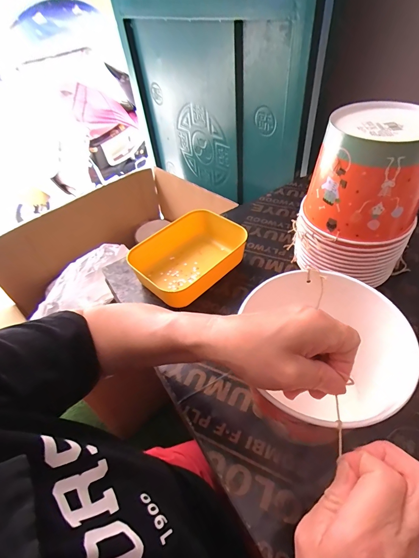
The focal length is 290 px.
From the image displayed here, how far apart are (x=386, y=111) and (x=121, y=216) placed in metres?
1.002

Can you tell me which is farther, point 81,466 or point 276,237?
point 276,237

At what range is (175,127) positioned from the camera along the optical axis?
1.000 m

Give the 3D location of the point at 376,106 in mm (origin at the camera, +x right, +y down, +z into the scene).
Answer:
(219, -227, 388)

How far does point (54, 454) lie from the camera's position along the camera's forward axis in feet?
0.687

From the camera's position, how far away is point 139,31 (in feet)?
2.837

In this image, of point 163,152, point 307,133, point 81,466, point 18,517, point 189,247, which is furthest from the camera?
point 163,152

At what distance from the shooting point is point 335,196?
392 mm

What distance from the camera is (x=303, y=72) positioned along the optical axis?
57.7 cm

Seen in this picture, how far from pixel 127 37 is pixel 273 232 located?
0.840m

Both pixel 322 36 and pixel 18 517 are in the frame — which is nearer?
pixel 18 517

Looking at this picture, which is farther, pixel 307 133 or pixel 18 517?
pixel 307 133

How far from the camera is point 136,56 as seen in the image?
97.2 cm

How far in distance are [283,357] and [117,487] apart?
0.538 feet

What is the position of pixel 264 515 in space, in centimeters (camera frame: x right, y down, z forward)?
(5.6, 23.9, 29.7)

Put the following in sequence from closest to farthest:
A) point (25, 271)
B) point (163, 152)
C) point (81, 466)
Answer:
point (81, 466) < point (25, 271) < point (163, 152)

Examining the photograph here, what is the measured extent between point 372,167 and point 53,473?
0.428m

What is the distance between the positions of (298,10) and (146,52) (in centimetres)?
57.0

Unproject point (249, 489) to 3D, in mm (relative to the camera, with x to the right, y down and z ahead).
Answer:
(42, 224, 314)

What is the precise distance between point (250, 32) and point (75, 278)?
65.5cm

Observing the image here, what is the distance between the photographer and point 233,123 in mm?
815

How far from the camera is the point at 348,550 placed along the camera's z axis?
17.1 cm

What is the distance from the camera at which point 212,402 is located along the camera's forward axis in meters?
0.378
